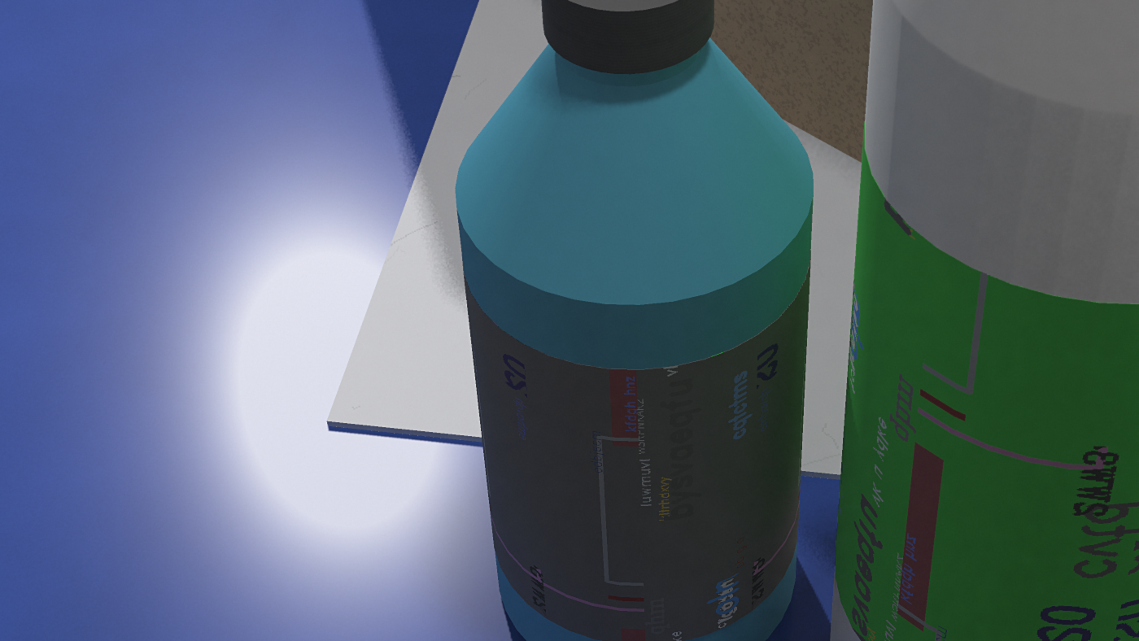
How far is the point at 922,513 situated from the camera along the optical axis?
358mm

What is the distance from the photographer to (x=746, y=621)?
1.434 ft

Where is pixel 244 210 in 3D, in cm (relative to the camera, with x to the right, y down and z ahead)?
(-8.9, -3.0, 56.3)

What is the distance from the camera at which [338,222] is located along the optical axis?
55.8cm

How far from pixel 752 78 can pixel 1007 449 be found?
260 millimetres

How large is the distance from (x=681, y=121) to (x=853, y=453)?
0.069 m

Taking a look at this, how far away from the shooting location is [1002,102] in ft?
0.955

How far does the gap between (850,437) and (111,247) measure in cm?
25.2

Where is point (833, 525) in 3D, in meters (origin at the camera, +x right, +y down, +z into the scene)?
(0.060, 0.047, 0.474)

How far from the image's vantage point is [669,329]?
0.368 meters

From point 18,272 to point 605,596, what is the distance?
8.32 inches

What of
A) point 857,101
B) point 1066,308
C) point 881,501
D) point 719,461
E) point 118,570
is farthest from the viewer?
point 857,101

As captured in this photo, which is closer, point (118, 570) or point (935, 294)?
point (935, 294)

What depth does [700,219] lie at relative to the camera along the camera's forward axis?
0.362 metres

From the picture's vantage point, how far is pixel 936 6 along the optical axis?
0.295 m

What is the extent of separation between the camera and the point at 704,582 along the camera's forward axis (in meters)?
0.420

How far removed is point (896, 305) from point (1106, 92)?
6.3cm

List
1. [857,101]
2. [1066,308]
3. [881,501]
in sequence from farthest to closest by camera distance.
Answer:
[857,101] > [881,501] > [1066,308]

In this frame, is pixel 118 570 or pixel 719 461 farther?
pixel 118 570

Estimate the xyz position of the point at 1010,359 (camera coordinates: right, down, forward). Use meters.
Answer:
(0.069, 0.006, 0.322)

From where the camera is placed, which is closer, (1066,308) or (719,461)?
(1066,308)

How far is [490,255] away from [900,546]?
0.296ft

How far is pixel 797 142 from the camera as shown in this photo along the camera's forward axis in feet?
1.272
